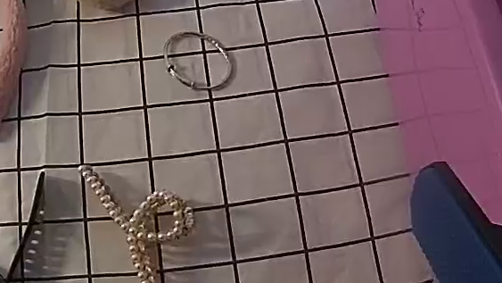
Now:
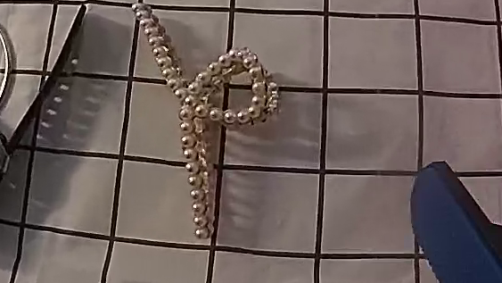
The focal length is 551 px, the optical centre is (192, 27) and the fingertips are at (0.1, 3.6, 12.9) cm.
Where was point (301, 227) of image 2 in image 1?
out of view
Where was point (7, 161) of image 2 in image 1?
out of view
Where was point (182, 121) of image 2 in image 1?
[129, 245]
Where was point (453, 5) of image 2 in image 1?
[313, 127]
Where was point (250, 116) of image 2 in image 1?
[176, 234]
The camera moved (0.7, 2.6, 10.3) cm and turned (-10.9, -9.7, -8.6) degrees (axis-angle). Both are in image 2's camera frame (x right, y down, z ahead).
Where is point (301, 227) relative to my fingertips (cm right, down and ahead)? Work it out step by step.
Match in image 1: out of view, so can't triangulate
Depth ≈ 23.1 cm
Right of the camera ≈ 4.9 cm
Down from the camera ≈ 8.9 cm
Offset = (right, down, depth) - fingertips = (4.9, 8.9, 23.1) - (0.1, 3.6, 12.9) = (4.8, 5.3, 10.2) cm
Would the fingertips close on that exact spot? no
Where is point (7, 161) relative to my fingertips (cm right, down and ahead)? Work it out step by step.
Match in image 1: out of view, so can't triangulate
Depth ≈ 25.4 cm
Right of the camera ≈ -9.1 cm
Down from the camera ≈ 6.5 cm
Offset = (right, down, depth) - fingertips = (-9.1, 6.5, 25.4) - (0.1, 3.6, 12.9) = (-9.2, 2.9, 12.5) cm
Would the fingertips close on that exact spot? no
